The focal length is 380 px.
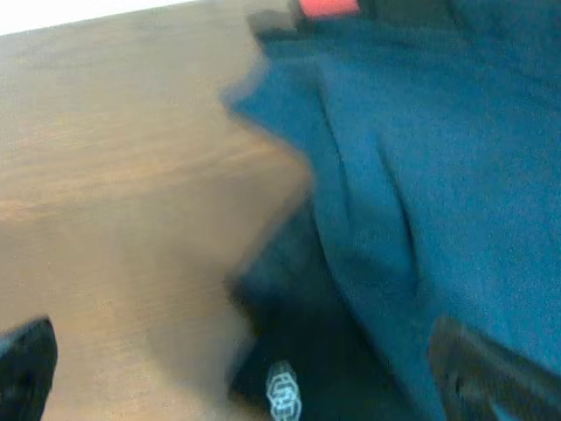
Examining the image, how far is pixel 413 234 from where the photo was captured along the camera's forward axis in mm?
247

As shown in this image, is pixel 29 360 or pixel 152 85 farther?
pixel 152 85

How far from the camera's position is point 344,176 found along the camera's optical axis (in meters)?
0.273

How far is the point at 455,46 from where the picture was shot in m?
0.362

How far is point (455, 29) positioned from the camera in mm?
395

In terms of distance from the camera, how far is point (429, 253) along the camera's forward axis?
0.779ft

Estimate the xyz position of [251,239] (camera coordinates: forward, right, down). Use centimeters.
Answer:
(28.6, -2.2, 2.2)

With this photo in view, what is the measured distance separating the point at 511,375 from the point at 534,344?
0.173m

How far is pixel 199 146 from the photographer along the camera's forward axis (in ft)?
1.128

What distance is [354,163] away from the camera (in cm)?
27.5

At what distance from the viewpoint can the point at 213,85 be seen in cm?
39.7

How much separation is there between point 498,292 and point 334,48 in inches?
10.93

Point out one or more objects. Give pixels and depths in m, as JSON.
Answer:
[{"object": "navy cloth", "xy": [455, 200], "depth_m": 0.260}, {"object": "white logo", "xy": [281, 392], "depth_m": 0.215}]

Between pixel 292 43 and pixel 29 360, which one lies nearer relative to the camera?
pixel 29 360

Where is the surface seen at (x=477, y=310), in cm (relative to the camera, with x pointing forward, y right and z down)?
(21.8, 10.6, 5.4)

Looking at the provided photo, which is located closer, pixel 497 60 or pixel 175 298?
pixel 175 298

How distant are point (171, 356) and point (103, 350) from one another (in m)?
0.045

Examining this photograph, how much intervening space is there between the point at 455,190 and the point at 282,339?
0.493 ft
